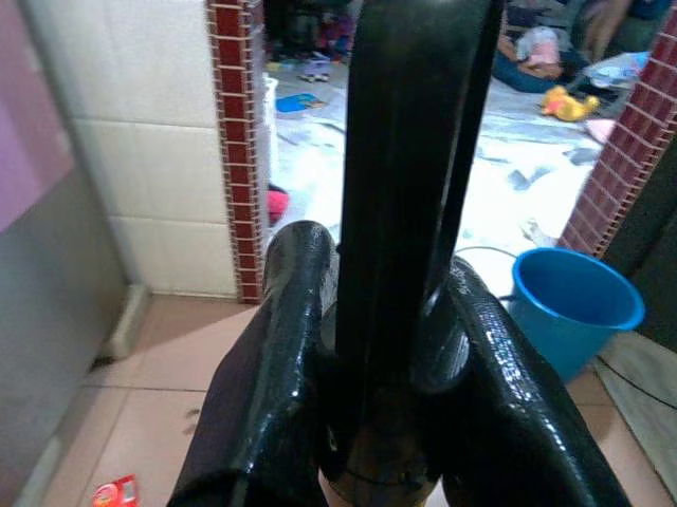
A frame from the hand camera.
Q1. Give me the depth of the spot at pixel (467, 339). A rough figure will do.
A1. approx. 6 cm

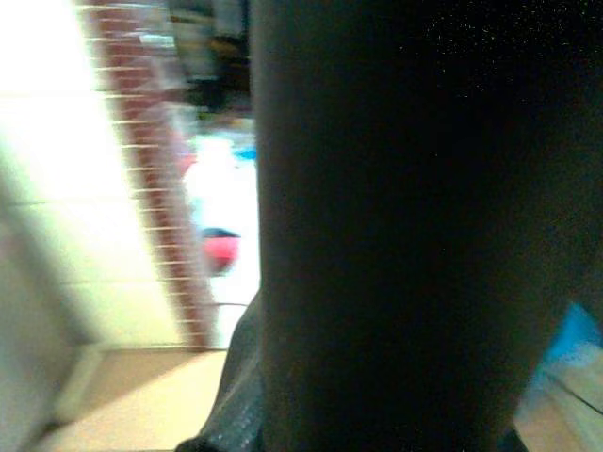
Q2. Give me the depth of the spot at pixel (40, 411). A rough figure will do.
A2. approx. 84 cm

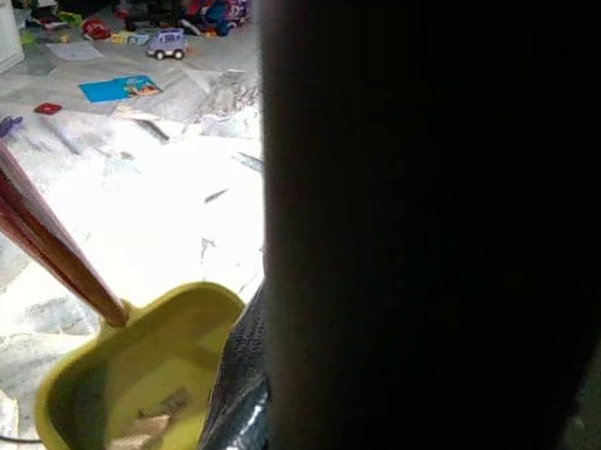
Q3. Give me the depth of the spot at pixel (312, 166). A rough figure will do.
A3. approx. 6 cm

